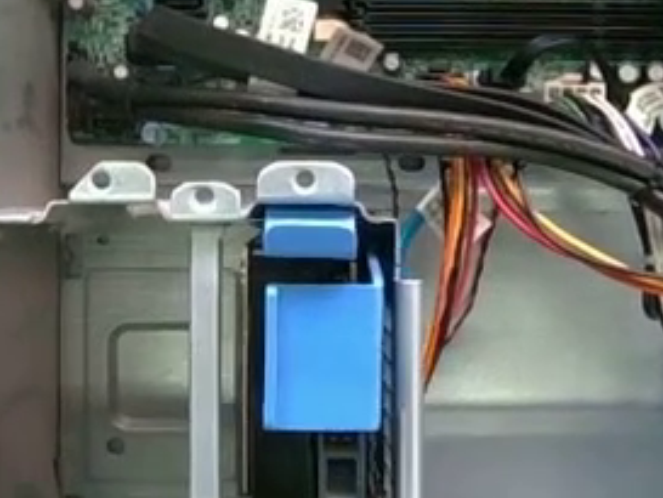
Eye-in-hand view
1. At what distance from the camera does pixel (173, 103) appear (centimeters)? Number only.
25.3
2. Answer this for the image: pixel (370, 275) closer to the camera than pixel (42, 474)? Return a boolean.
true
3. Which lies at a shorter distance from the camera: pixel (321, 457) or pixel (151, 88)?
pixel (321, 457)
4. Estimate the real-world distance between pixel (173, 103) and pixel (151, 88). Report lengths in centimeters. Number only.
0.9
5. Is pixel (365, 317) at less than 9 cm from the camera? Return a boolean.
false
6. Give me the direct distance from pixel (375, 377) to pixel (321, 457). Report lengths in centimeters. Number only.
1.9
